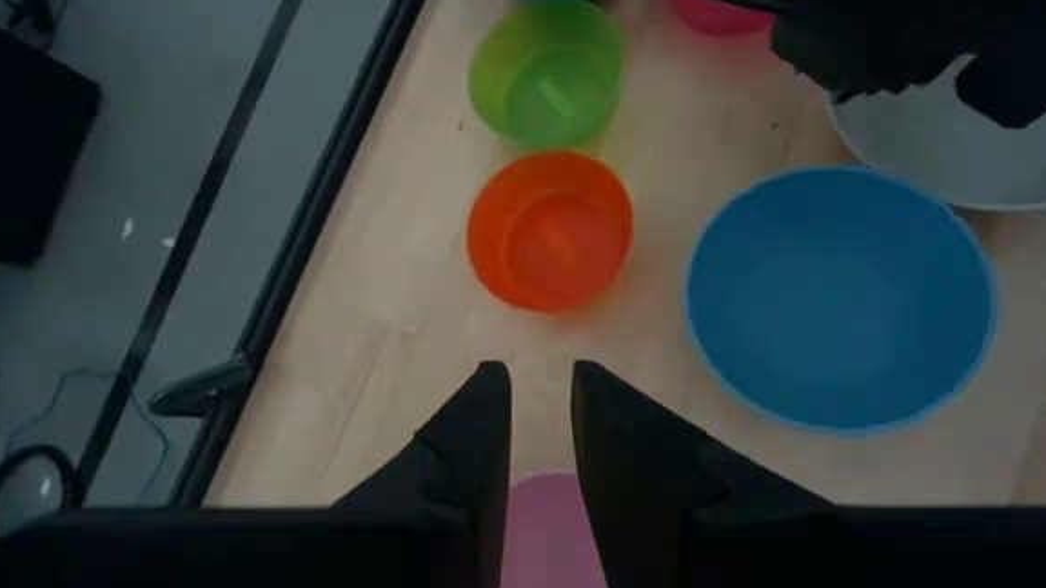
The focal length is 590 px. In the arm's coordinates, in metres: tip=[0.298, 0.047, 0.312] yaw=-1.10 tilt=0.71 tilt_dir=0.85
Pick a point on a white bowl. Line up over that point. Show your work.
White bowl: at (994, 167)
Going straight down, the gripper lands at: (653, 448)
Gap right in the image ≈ 0.225 m
Gap up in the image ≈ 0.168 m
Image right, in the arm's axes = (cos(yaw), sin(yaw)) = (cos(-1.10), sin(-1.10)) = (0.454, -0.891)
Image up, in the arm's axes = (-sin(yaw), cos(yaw)) = (0.891, 0.454)
Move = gap right × image right + gap up × image up = 0.225 × (0.454, -0.891) + 0.168 × (0.891, 0.454) = (0.252, -0.124) m
New position = tip + move = (0.298, 0.047) + (0.252, -0.124) = (0.550, -0.077) m
Distance to move = √(0.252² + (-0.124)²) = 0.281 m
Lined up already (within 0.02 m)? 0.281 ≥ 0.02, so no
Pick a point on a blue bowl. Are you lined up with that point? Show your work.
Blue bowl: at (841, 291)
Going straight down, the gripper lands at: (653, 448)
Gap right in the image ≈ 0.123 m
Gap up in the image ≈ 0.092 m
Image right, in the arm's axes = (cos(yaw), sin(yaw)) = (cos(-1.10), sin(-1.10)) = (0.454, -0.891)
Image up, in the arm's axes = (-sin(yaw), cos(yaw)) = (0.891, 0.454)
Move = gap right × image right + gap up × image up = 0.123 × (0.454, -0.891) + 0.092 × (0.891, 0.454) = (0.138, -0.068) m
New position = tip + move = (0.298, 0.047) + (0.138, -0.068) = (0.436, -0.021) m
Distance to move = √(0.138² + (-0.068)²) = 0.154 m
Lined up (within 0.02 m)? 0.154 ≥ 0.02, so no
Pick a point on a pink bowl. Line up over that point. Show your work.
Pink bowl: at (716, 19)
Going straight down, the gripper lands at: (653, 448)
Gap right in the image ≈ 0.071 m
Gap up in the image ≈ 0.304 m
Image right, in the arm's axes = (cos(yaw), sin(yaw)) = (cos(-1.10), sin(-1.10)) = (0.454, -0.891)
Image up, in the arm's axes = (-sin(yaw), cos(yaw)) = (0.891, 0.454)
Move = gap right × image right + gap up × image up = 0.071 × (0.454, -0.891) + 0.304 × (0.891, 0.454) = (0.303, 0.075) m
New position = tip + move = (0.298, 0.047) + (0.303, 0.075) = (0.601, 0.122) m
Distance to move = √(0.303² + 0.075²) = 0.312 m
Lined up already (within 0.02 m)? 0.312 ≥ 0.02, so no
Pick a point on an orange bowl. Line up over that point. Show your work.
Orange bowl: at (551, 222)
Going straight down, the gripper lands at: (653, 448)
Gap right in the image ≈ -0.064 m
Gap up in the image ≈ 0.170 m
Image right, in the arm's axes = (cos(yaw), sin(yaw)) = (cos(-1.10), sin(-1.10)) = (0.454, -0.891)
Image up, in the arm's axes = (-sin(yaw), cos(yaw)) = (0.891, 0.454)
Move = gap right × image right + gap up × image up = -0.064 × (0.454, -0.891) + 0.170 × (0.891, 0.454) = (0.122, 0.134) m
New position = tip + move = (0.298, 0.047) + (0.122, 0.134) = (0.420, 0.181) m
Distance to move = √(0.122² + 0.134²) = 0.181 m
Lined up already (within 0.02 m)? 0.181 ≥ 0.02, so no
